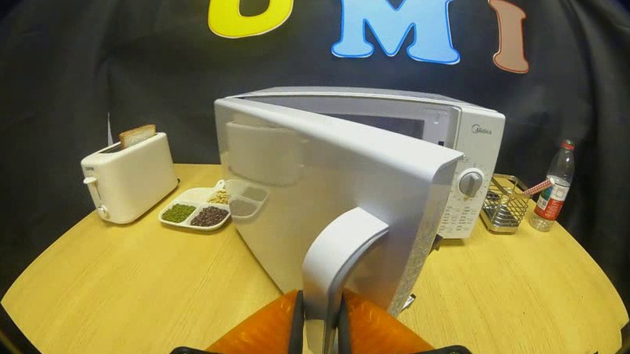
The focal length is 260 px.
Depth ordering question: the toaster at x=128, y=178 in front of the point at x=483, y=57 relative to the camera? Answer: yes
I need to know: is the point at x=175, y=111 over 100 cm from the camera? Answer: no
What distance is the point at x=239, y=287 from the camera at? Answer: 29.3 cm
